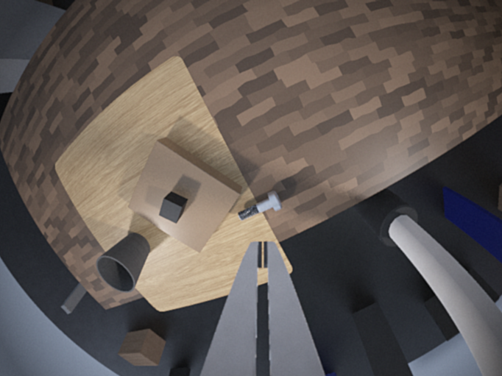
(1) how far in front of the tool tip is the block located at 173,207, along the approach
Give it in mm. Reply in plain English.
Solution: 163 mm or so.
(2) In which direction and by how much should the end effector translate sideways to align with the block located at 173,207 in mm? Reply in plain English.
Solution: Roughly 122 mm left.
(3) Hey, is the hand aimed at the bolt located at 261,206 to within about 40 mm? (yes/no)
Solution: No.
(4) Question for the scene: gripper goes 100 mm ahead in its facing direction — is the bolt located at 261,206 still beyond it? (yes/no)
Solution: Yes.
(5) Vertically, in the tool's frame, how far is it from the tool tip's line to the cup located at 129,257 in mm? Reply in plain English.
Solution: Move 139 mm down.
(6) Up or down in the image to point at the point at 328,94? Reply in plain English.
Solution: It has to go up to point at the point at 328,94.
(7) Is the box located at 187,183 on the gripper's line, within 50 mm? (yes/no)
Solution: No.
(8) how far forward along the gripper's axis is the cup located at 129,257 relative to the finger tips
Give it in mm. Reply in plain English.
Solution: About 153 mm.
